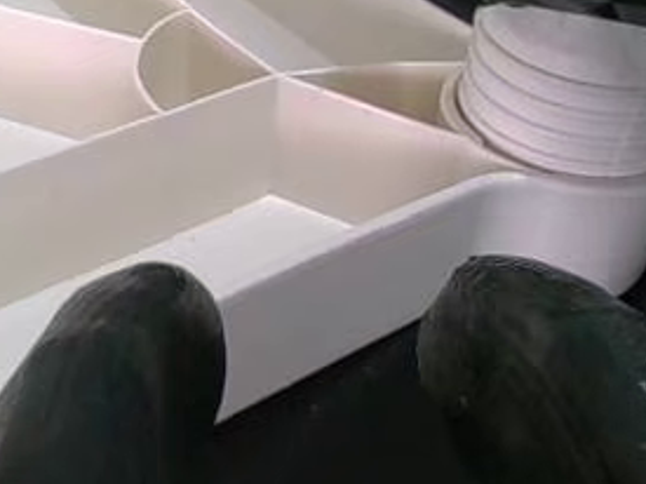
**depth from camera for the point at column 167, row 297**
Around 0.089 meters.

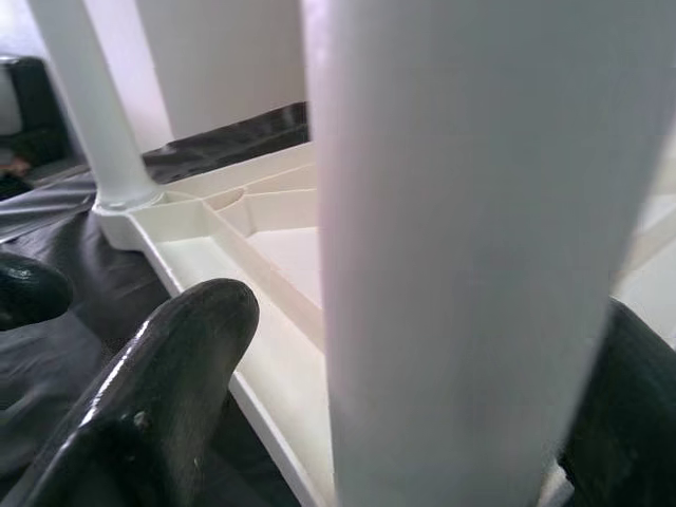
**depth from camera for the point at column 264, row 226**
Around 0.295 meters.

